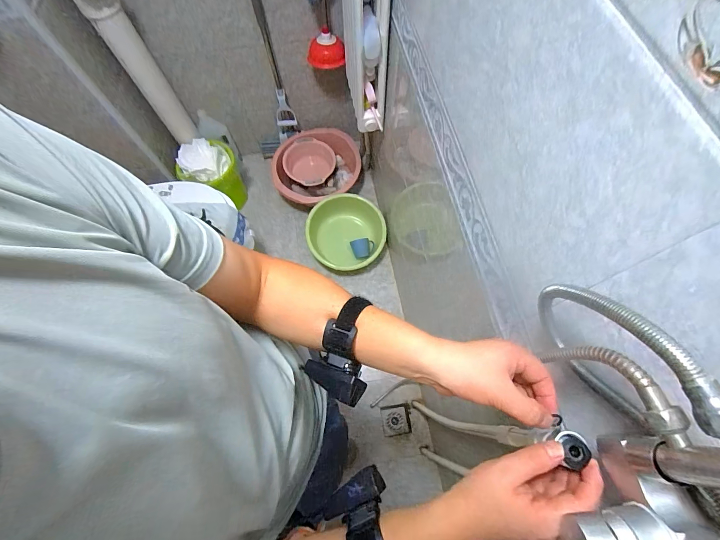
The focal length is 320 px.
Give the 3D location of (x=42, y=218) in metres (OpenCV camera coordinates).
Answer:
(-0.173, -0.028, 0.173)

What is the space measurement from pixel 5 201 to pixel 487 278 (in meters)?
0.553

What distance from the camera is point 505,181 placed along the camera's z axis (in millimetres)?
440

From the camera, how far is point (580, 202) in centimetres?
31.3

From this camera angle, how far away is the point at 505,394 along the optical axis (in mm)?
283

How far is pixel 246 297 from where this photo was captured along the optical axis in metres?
0.329

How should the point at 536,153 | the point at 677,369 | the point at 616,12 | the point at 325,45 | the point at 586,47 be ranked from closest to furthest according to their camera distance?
the point at 677,369 < the point at 616,12 < the point at 586,47 < the point at 536,153 < the point at 325,45

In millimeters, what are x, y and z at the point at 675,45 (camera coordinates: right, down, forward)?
(212, -150, 212)

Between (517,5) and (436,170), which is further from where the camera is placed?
(436,170)

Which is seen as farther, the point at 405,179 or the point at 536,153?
the point at 405,179

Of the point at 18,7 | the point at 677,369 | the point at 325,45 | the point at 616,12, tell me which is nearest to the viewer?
the point at 677,369

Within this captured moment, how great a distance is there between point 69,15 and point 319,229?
1.093 meters

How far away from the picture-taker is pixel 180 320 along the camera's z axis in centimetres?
22.7

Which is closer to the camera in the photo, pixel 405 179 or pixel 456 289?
pixel 456 289

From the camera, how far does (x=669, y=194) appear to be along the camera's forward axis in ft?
0.756

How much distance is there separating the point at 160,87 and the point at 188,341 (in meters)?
1.549

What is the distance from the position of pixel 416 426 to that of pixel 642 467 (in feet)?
3.593

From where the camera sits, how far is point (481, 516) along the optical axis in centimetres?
29.1

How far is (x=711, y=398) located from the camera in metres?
0.176

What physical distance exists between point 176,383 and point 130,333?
0.153 ft

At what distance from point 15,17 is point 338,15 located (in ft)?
3.596

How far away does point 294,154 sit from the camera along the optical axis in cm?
171.0

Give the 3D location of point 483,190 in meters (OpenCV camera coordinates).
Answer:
(0.198, -0.127, 0.509)
